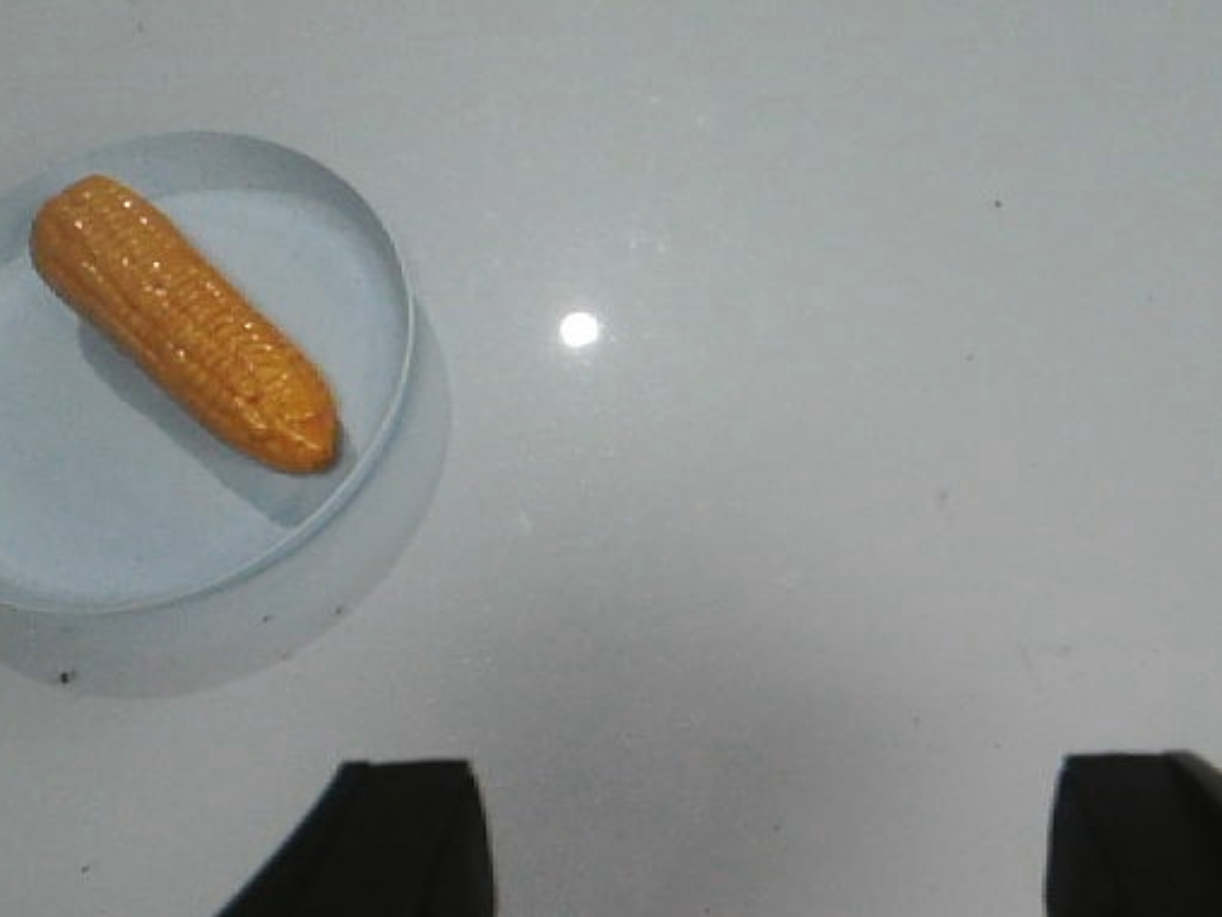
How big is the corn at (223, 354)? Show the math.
True span ≈ 12.8 cm
Edges: (50, 200), (335, 455)
Apparent span = √((335 - 50)² + (455 - 200)²) = 382 px
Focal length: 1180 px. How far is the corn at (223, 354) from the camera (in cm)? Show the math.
Depth = focal length × true span / apparent span = 1180 × 12.8 / 382 = 39.5 cm
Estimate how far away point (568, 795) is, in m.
0.360
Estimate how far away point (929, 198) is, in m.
0.433
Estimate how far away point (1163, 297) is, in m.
0.413
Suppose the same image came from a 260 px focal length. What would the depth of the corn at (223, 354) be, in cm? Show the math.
Depth = focal length × true span / apparent span = 260 × 12.8 / 382 = 8.7 cm
